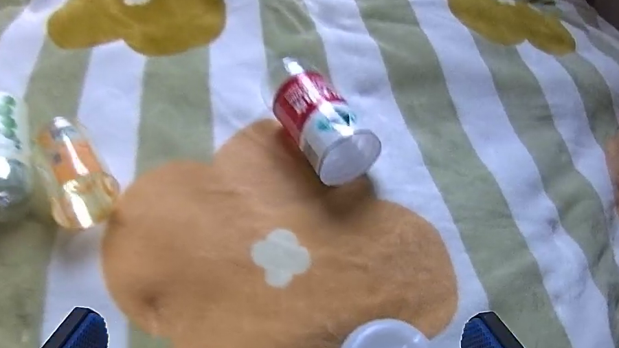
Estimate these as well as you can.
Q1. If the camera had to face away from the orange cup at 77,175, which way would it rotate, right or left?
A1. right

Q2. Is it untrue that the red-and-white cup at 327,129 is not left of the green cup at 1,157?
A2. no

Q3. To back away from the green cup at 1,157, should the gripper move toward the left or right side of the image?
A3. right

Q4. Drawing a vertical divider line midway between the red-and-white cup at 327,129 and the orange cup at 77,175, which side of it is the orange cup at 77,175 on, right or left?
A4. left

